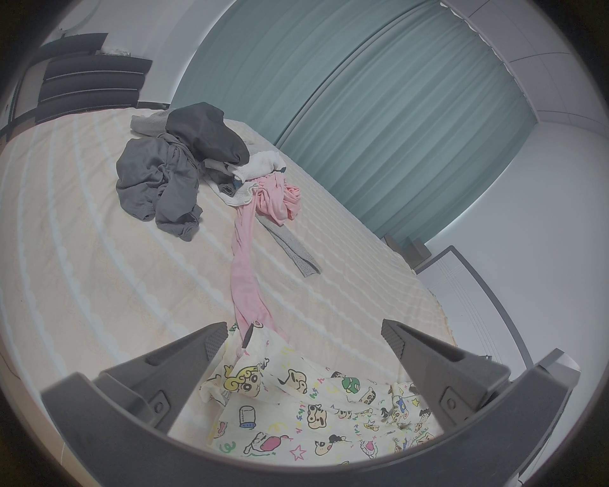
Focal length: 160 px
Operator: Distance of the surface at (239, 292) from the lens? Reply in plain English.
Robot: Relative to the camera, the surface at (239, 292) sits at a depth of 0.25 metres.
Operator: Distance of the surface at (327, 129) from the lens? Reply in plain English.
Robot: Relative to the camera, the surface at (327, 129) sits at a depth of 1.20 metres.
Operator: Distance of the surface at (210, 209) from the lens? Reply in plain English.
Robot: Relative to the camera, the surface at (210, 209) sits at a depth of 0.34 metres.
Operator: Distance of the surface at (412, 228) from the lens? Reply in plain English.
Robot: Relative to the camera, the surface at (412, 228) sits at a depth of 1.52 metres.
